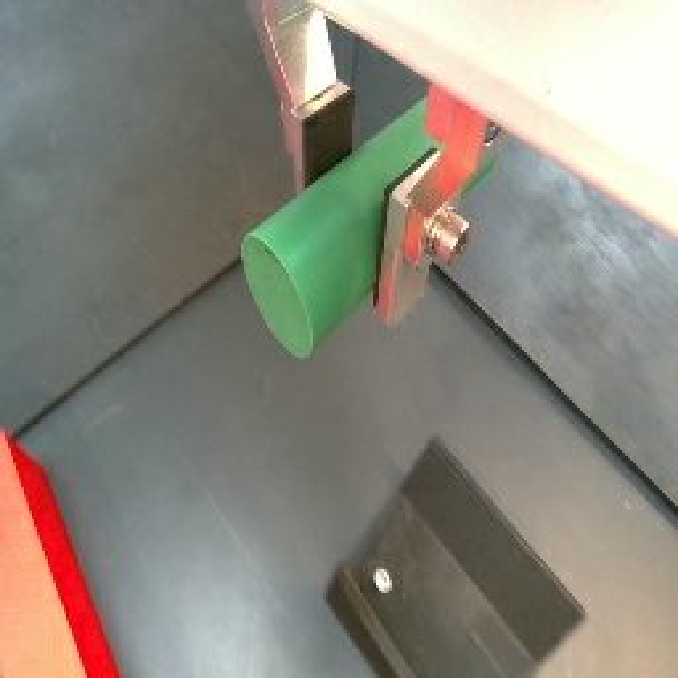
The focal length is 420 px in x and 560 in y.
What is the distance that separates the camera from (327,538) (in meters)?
0.289

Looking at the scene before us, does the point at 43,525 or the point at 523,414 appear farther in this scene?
the point at 523,414

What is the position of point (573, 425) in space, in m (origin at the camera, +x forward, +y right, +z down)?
(0.343, 0.202, 0.052)

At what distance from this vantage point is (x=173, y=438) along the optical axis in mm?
307

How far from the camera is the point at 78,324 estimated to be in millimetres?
306

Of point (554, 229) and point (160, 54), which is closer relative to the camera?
point (160, 54)

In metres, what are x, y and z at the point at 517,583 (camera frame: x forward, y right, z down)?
(0.264, 0.120, 0.117)

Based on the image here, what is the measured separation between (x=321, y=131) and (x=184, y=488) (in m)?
0.227

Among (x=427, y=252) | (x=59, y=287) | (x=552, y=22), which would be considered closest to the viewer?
(x=552, y=22)

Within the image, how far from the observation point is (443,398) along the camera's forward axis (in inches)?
13.47

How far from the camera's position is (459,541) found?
0.923 feet

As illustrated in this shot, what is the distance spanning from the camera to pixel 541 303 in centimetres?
34.9

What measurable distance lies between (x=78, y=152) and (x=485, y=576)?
0.359m

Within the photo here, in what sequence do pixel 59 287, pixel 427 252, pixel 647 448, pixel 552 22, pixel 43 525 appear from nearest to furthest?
pixel 552 22 < pixel 427 252 < pixel 43 525 < pixel 59 287 < pixel 647 448

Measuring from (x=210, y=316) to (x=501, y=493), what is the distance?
0.844ft

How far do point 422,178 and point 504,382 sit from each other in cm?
27.3

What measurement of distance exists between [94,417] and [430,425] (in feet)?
0.846

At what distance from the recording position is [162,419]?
0.312m

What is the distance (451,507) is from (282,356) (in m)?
0.157

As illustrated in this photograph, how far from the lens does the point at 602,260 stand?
0.330 meters

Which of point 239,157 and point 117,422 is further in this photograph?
point 239,157

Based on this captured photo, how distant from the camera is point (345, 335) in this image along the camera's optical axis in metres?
0.359

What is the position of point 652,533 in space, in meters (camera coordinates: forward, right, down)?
(0.312, 0.244, 0.109)
